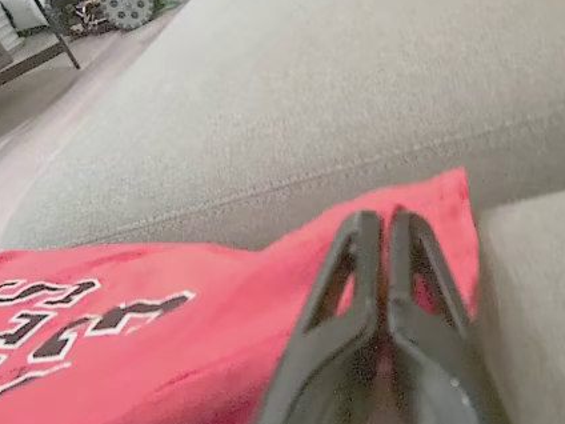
The estimated depth of the spot at pixel (59, 78) from the camera is 249.1 cm.
Seen from the camera, the spot at pixel (284, 58) lies at a depth of 57.8 cm.
Looking at the spot at pixel (292, 158) and the spot at pixel (507, 226), what sits nearer the lens is the spot at pixel (507, 226).
